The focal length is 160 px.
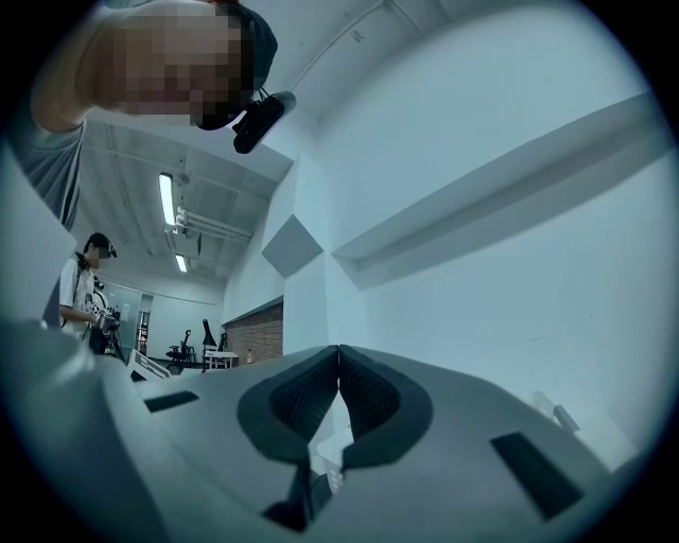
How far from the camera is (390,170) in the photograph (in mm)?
505

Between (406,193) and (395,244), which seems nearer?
(406,193)

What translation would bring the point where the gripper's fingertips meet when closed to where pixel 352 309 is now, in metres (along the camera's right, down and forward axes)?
(0.062, 0.111, 0.531)

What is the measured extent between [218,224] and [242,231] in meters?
0.427

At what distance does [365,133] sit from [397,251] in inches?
25.48

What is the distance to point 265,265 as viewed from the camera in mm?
1471

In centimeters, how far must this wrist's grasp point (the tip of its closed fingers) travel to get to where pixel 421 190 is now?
47.4

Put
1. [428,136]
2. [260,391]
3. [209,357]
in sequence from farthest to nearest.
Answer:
[209,357], [428,136], [260,391]

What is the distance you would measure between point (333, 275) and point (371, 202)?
31.2 cm

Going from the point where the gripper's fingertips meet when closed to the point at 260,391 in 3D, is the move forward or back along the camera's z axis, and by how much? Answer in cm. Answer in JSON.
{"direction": "back", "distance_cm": 5.1}

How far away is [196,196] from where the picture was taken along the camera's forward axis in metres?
1.975

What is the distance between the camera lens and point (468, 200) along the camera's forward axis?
39.8 centimetres

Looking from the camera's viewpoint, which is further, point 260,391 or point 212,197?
point 212,197

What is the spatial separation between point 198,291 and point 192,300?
1.151ft

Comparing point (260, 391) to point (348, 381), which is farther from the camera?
point (348, 381)

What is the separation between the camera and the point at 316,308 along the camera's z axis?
0.605 meters

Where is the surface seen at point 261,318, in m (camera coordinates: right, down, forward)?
(-0.872, 0.560, 1.655)

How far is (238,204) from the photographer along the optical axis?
7.289 feet

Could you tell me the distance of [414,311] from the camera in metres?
0.503

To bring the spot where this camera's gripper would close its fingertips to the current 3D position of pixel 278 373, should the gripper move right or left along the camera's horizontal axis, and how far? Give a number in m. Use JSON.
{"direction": "left", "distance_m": 0.024}

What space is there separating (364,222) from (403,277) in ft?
0.803

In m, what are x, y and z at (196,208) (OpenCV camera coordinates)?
(-2.508, -1.069, 2.174)

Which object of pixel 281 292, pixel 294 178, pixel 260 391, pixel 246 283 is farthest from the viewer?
pixel 246 283

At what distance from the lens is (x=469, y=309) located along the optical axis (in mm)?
378

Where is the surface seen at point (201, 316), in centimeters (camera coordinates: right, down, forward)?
(-411.0, 142.0, 379.8)

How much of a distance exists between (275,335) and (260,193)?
6.444ft

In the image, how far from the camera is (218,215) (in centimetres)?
242.8
